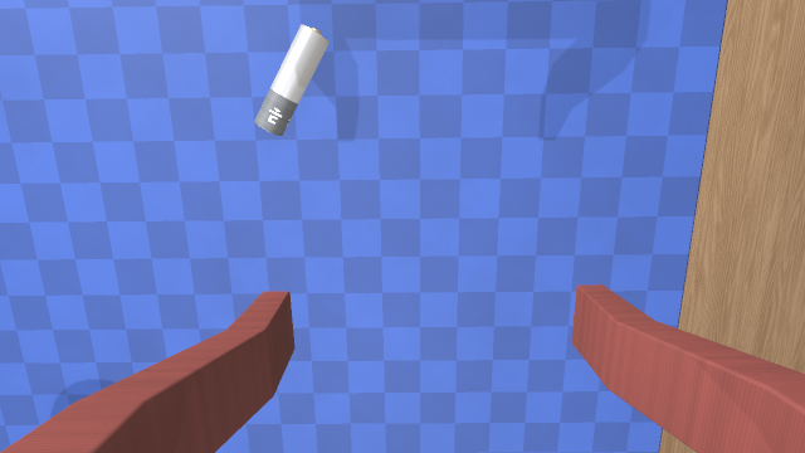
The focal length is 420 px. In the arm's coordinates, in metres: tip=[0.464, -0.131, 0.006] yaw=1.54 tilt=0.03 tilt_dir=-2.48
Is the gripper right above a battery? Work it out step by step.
Battery: pixel (292, 79)
Where the gripper would land: (421, 236)
Offset right in the picture ≈ -0.058 m
Offset up in the picture ≈ 0.079 m
Picture right, in the arm's axes = (cos(yaw), sin(yaw)) = (cos(1.54), sin(1.54)) = (0.031, 1.000)
Picture up, in the arm's axes = (-sin(yaw), cos(yaw)) = (-1.000, 0.031)
Move = offset right × picture right + offset up × picture up = -0.058 × (0.031, 1.000) + 0.079 × (-1.000, 0.031) = (-0.081, -0.056) m
Target = tip + move = (0.464, -0.131) + (-0.081, -0.056) = (0.383, -0.187) m
Length of the move = √((-0.081)² + (-0.056)²) = 0.098 m
Lined up (within 0.02 m)? 0.098 ≥ 0.02, so no
